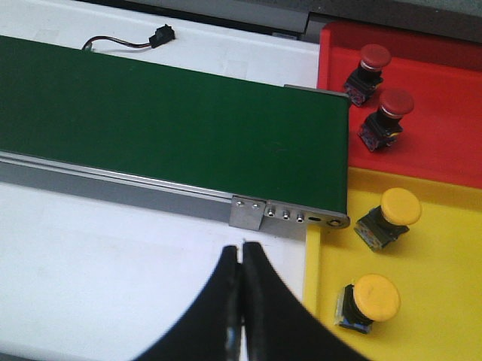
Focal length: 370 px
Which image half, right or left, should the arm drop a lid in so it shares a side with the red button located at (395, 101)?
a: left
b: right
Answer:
b
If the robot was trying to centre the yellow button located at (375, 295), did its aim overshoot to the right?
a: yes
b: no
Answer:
b
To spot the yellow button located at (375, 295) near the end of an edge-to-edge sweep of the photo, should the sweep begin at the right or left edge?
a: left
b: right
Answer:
a
